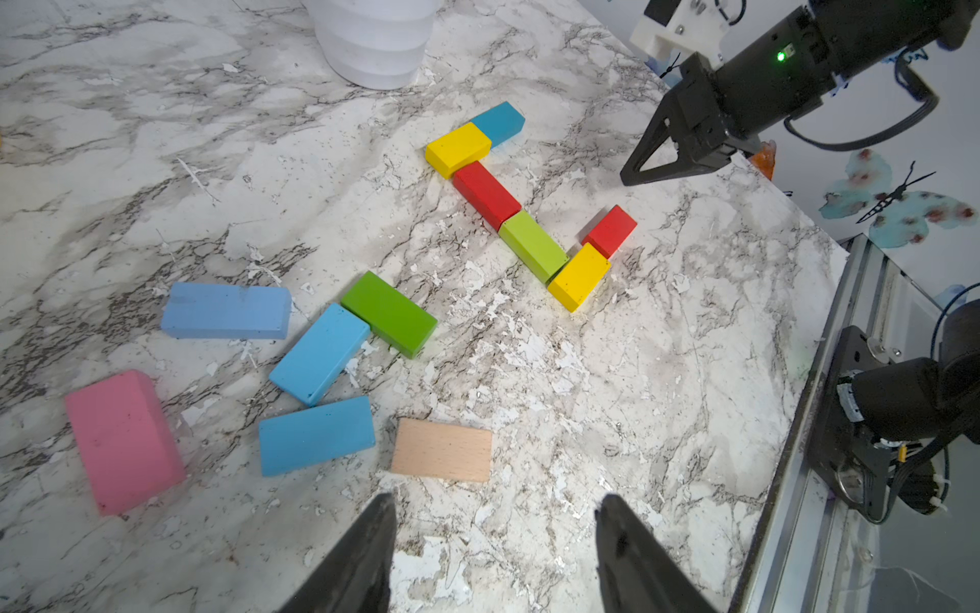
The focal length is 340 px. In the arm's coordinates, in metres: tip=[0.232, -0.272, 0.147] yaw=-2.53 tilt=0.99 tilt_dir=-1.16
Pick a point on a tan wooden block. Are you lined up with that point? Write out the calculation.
Tan wooden block: pixel (437, 450)
Where the gripper would land if it went straight down: (430, 509)
Gap right in the picture ~ 0.000 m
Gap up in the picture ~ 0.029 m
Picture right, in the arm's axes = (cos(yaw), sin(yaw)) = (cos(-2.53), sin(-2.53)) = (-0.819, -0.574)
Picture up, in the arm's axes = (-sin(yaw), cos(yaw)) = (0.574, -0.819)
Move = gap right * picture right + gap up * picture up = 0.000 * (-0.819, -0.574) + 0.029 * (0.574, -0.819) = (0.017, -0.024) m
Goal = tip + move = (0.232, -0.272) + (0.017, -0.024) = (0.249, -0.296) m
Distance to move = sqrt(0.017**2 + (-0.024)**2) = 0.029 m
Lined up (within 0.02 m)? 0.029 >= 0.02, so no
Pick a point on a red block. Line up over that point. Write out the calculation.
Red block: pixel (474, 182)
Where the gripper would land if it went straight down: (430, 509)
Gap right in the picture ~ 0.017 m
Gap up in the picture ~ 0.241 m
Picture right, in the arm's axes = (cos(yaw), sin(yaw)) = (cos(-2.53), sin(-2.53)) = (-0.819, -0.574)
Picture up, in the arm's axes = (-sin(yaw), cos(yaw)) = (0.574, -0.819)
Move = gap right * picture right + gap up * picture up = 0.017 * (-0.819, -0.574) + 0.241 * (0.574, -0.819) = (0.124, -0.207) m
Goal = tip + move = (0.232, -0.272) + (0.124, -0.207) = (0.356, -0.479) m
Distance to move = sqrt(0.124**2 + (-0.207)**2) = 0.241 m
Lined up before moving (within 0.02 m)? 0.241 >= 0.02, so no
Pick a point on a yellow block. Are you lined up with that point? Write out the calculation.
Yellow block: pixel (461, 147)
Where the gripper would land if it went straight down: (430, 509)
Gap right in the picture ~ 0.002 m
Gap up in the picture ~ 0.277 m
Picture right, in the arm's axes = (cos(yaw), sin(yaw)) = (cos(-2.53), sin(-2.53)) = (-0.819, -0.574)
Picture up, in the arm's axes = (-sin(yaw), cos(yaw)) = (0.574, -0.819)
Move = gap right * picture right + gap up * picture up = 0.002 * (-0.819, -0.574) + 0.277 * (0.574, -0.819) = (0.157, -0.228) m
Goal = tip + move = (0.232, -0.272) + (0.157, -0.228) = (0.389, -0.500) m
Distance to move = sqrt(0.157**2 + (-0.228)**2) = 0.277 m
Lined up (within 0.02 m)? 0.277 >= 0.02, so no
